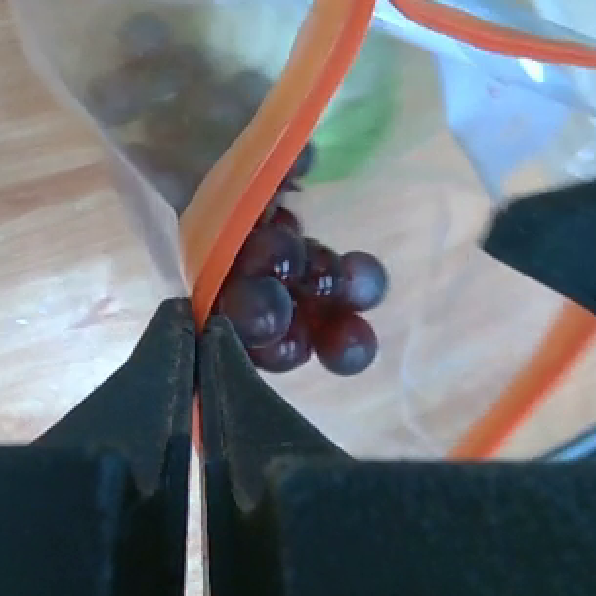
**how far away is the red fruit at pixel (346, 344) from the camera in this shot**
The red fruit at pixel (346, 344) sits 0.218 m from the camera.

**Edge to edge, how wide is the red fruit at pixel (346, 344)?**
In reality, the red fruit at pixel (346, 344) is 0.017 m wide.

